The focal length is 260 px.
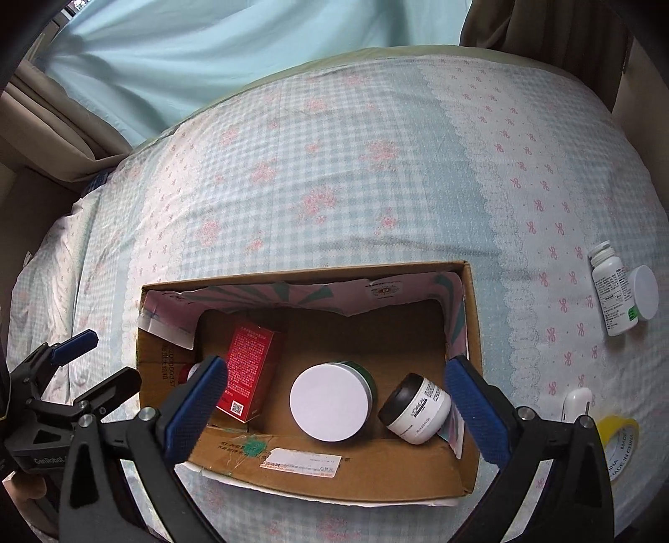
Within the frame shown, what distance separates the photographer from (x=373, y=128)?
307mm

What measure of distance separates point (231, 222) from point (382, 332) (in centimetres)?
24.8

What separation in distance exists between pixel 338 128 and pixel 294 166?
88 millimetres

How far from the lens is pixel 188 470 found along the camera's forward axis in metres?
0.259

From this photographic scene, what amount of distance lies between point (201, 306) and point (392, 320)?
0.681 ft

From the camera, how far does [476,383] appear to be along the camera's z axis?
82 mm

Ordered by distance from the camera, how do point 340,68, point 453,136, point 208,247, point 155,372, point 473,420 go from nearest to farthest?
1. point 473,420
2. point 155,372
3. point 453,136
4. point 208,247
5. point 340,68

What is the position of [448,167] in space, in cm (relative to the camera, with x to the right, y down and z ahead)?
(13.7, -14.3, 26.5)

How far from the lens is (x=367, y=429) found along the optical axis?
22.2 cm

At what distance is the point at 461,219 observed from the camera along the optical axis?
0.814 feet

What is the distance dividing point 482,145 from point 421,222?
6.07 inches

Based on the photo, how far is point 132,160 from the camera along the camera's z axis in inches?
19.82

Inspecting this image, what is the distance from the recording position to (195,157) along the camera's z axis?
404 mm

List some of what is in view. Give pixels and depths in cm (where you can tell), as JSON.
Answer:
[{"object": "white pill bottle", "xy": [611, 293]}, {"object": "cardboard box", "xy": [471, 318], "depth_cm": 14.3}]

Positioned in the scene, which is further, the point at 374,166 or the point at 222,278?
the point at 374,166

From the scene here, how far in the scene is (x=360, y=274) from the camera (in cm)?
17.1

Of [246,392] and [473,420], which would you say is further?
[246,392]

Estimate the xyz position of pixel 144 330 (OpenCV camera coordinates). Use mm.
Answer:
(-204, 47, 218)
